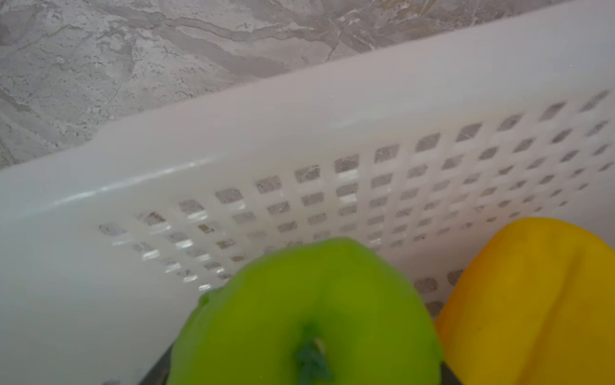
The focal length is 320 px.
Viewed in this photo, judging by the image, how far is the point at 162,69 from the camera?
194 millimetres

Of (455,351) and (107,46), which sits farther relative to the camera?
(107,46)

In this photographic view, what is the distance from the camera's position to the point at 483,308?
0.11 m

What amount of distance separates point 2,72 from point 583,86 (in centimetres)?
30.7

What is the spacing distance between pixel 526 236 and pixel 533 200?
2.5 cm

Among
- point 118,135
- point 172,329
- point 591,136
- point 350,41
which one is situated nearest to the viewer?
point 118,135

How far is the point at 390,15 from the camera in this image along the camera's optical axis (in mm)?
190

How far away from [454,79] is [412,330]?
0.172 ft

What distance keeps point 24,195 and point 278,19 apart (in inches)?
6.65

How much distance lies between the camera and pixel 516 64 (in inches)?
2.80

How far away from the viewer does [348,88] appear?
0.235ft

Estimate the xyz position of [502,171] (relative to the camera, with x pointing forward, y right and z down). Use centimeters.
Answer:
(10.7, 6.5, -0.7)

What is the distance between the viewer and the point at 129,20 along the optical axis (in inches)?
8.11

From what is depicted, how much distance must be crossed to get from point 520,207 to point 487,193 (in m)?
0.03

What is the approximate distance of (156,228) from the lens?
0.09m

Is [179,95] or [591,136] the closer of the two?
[591,136]

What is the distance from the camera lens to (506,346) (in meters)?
0.10

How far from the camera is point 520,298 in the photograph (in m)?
0.11

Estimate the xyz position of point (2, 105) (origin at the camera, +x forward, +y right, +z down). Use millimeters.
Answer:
(199, -200, -54)

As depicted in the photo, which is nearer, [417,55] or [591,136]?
[417,55]

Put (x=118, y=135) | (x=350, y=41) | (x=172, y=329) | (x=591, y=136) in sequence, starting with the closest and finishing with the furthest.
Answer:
(x=118, y=135), (x=591, y=136), (x=172, y=329), (x=350, y=41)

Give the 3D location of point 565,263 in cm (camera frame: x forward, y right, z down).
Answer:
(10.8, 8.4, 2.1)

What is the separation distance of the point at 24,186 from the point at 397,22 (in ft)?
0.63
